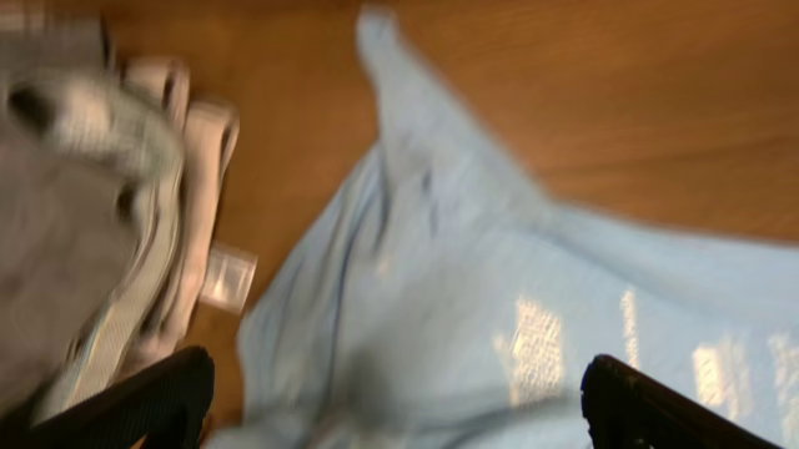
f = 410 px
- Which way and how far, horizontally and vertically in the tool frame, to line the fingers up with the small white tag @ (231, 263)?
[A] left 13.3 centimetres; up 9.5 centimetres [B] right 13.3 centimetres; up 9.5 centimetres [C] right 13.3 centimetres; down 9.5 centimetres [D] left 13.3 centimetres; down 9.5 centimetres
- D
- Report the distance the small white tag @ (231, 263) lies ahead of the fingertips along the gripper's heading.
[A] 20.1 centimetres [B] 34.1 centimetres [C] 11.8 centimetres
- A
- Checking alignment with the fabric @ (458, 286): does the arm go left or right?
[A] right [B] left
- A
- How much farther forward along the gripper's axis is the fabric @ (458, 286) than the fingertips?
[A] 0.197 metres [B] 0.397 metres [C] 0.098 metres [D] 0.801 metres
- A
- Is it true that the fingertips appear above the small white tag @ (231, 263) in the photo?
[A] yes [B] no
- B
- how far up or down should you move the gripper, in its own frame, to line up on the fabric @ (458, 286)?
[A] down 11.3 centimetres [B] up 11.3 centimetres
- A
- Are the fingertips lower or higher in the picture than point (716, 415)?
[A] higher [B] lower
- A
